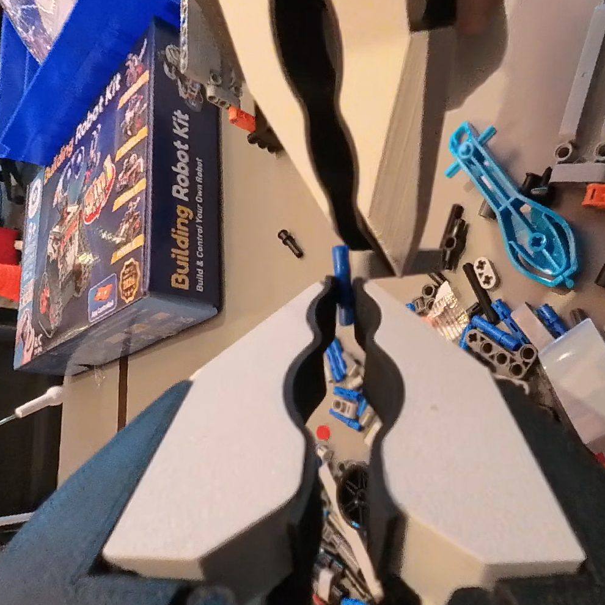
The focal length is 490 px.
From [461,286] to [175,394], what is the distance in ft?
0.548

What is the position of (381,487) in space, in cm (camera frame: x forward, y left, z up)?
(7.1, -1.2, -2.8)

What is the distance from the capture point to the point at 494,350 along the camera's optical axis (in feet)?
0.655

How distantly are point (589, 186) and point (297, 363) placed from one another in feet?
0.490

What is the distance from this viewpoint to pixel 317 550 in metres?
0.256

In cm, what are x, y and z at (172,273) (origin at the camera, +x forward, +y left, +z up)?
(35.2, 8.8, 1.9)

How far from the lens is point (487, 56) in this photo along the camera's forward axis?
133 mm

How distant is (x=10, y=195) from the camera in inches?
157.41

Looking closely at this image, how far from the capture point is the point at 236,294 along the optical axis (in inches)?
14.38

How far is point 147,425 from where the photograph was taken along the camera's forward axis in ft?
0.283

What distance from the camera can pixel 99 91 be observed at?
0.483 m

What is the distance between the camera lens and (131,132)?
0.395 meters

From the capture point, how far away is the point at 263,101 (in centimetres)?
14.4

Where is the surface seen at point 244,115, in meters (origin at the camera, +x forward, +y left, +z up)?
(0.333, 0.036, 0.120)

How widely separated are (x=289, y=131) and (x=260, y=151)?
0.783 feet
